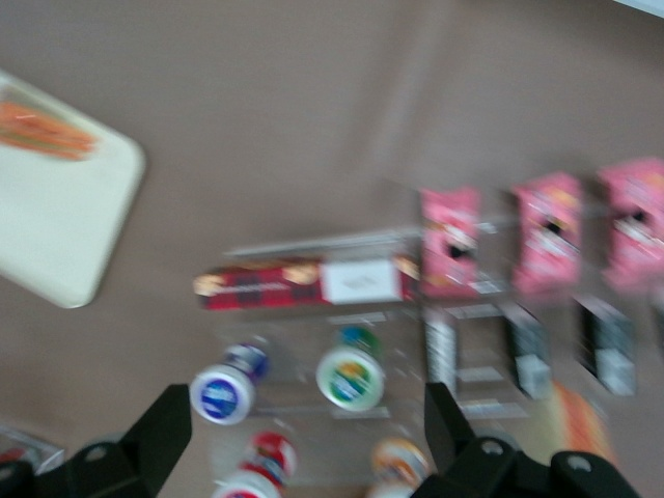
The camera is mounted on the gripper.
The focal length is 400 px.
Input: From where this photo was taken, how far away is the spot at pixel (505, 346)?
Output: ~15.7 inches
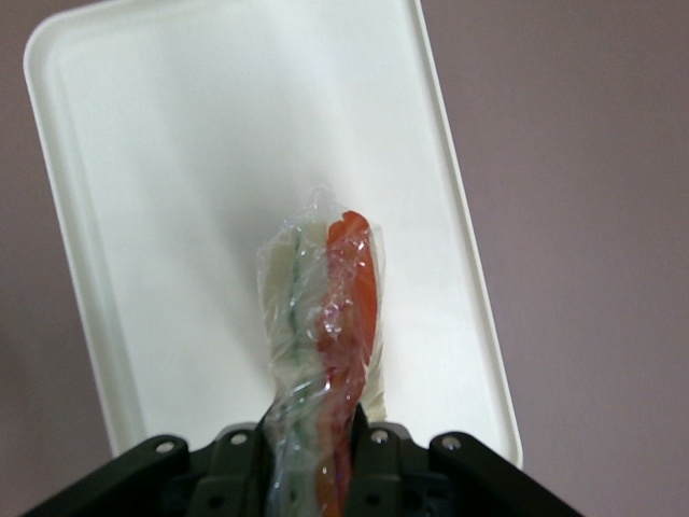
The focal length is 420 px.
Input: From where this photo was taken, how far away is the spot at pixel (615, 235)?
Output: ~10.9 inches
